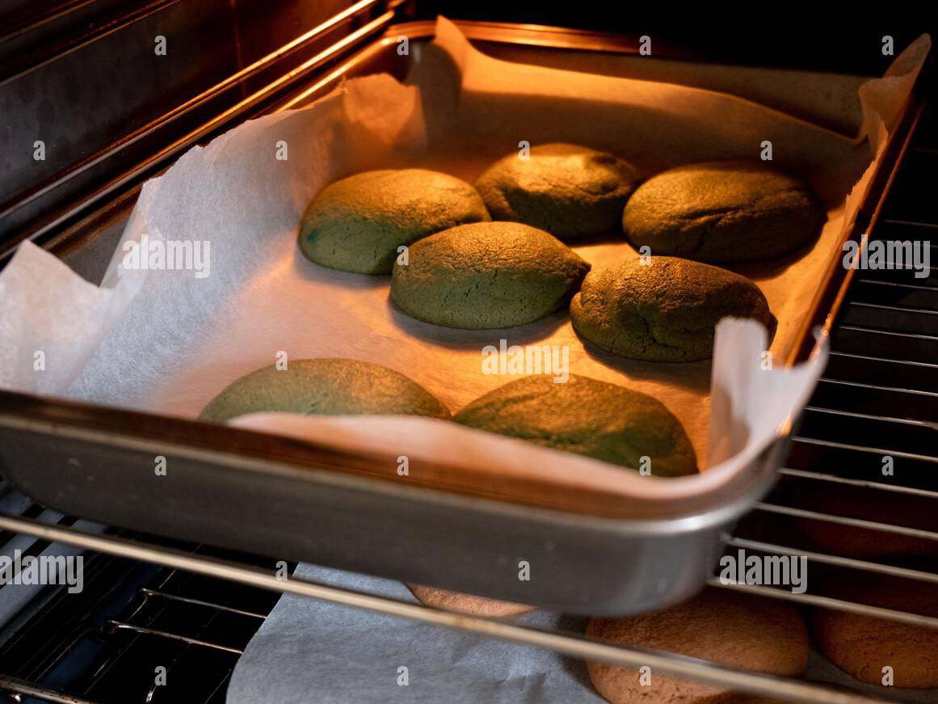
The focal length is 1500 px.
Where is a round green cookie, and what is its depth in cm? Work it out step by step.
Pixel: (322, 391)
Opposite edges: (200, 412), (440, 402)
Size in the image = sqrt((440 - 200)^2 + (412 - 402)^2) = 240 px
True size: about 8.5 cm
Distance from the camera = focal length * true size / size in the image = 1500 * 8.5 / 240 = 53.1 cm
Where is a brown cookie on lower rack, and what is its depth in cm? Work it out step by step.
Pixel: (703, 640)
Opposite edges: (591, 680), (804, 623)
Size in the image = sqrt((804 - 591)^2 + (680 - 623)^2) = 220 px
True size: about 7.5 cm
Distance from the camera = focal length * true size / size in the image = 1500 * 7.5 / 220 = 51.1 cm
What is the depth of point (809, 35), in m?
0.69
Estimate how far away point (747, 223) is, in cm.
65.6
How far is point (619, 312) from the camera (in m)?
0.60
